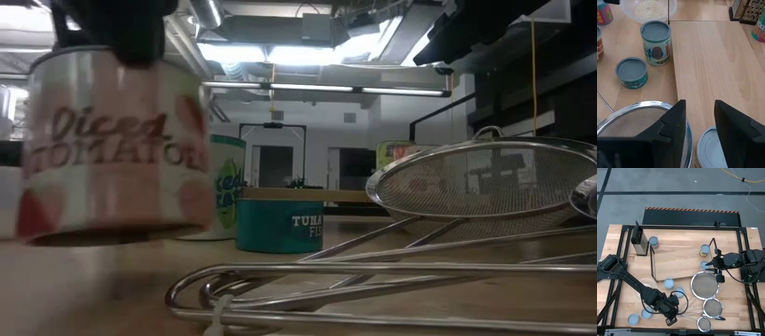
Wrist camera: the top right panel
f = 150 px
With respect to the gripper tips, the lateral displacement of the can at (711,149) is 0.9 in to the right.
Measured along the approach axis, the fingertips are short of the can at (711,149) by 2.3 in.
